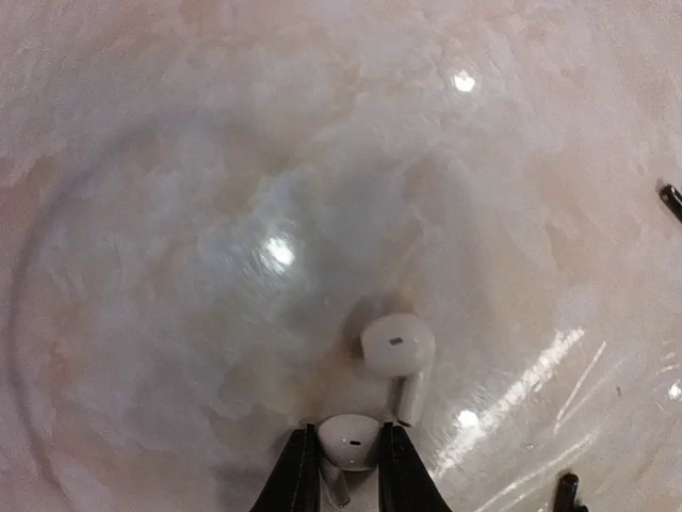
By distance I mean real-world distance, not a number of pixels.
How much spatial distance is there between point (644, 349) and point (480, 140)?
9.2cm

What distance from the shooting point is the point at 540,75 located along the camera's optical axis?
9.5cm

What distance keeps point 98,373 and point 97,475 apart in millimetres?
41

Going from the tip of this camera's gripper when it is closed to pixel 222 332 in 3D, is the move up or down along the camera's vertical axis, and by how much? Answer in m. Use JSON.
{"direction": "up", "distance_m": 0.031}

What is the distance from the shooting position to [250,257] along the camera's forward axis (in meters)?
0.095

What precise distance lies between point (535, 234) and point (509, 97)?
0.131 ft

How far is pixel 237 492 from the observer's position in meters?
0.097

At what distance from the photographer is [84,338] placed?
95 millimetres

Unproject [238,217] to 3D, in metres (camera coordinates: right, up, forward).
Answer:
(-0.027, 0.010, 0.095)

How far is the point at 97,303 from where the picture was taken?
0.311ft

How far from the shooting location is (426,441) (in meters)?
0.097

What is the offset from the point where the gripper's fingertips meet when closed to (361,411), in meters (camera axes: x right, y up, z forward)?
(0.004, 0.009, 0.002)

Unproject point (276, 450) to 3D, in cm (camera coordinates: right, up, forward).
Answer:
(-1.9, -5.5, 9.7)

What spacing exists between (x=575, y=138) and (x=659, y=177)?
4.0 centimetres

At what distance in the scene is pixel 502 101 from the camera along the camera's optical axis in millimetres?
95

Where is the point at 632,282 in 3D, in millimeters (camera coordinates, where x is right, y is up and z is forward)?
(94, -8, 97)

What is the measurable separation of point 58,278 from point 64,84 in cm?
6.4

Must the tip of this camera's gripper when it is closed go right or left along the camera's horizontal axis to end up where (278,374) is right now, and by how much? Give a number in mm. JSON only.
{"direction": "left", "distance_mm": 18}

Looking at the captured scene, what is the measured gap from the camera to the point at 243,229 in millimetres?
95

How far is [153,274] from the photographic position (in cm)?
9.5

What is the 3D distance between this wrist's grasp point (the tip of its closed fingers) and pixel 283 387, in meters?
0.023

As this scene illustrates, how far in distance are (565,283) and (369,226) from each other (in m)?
0.060
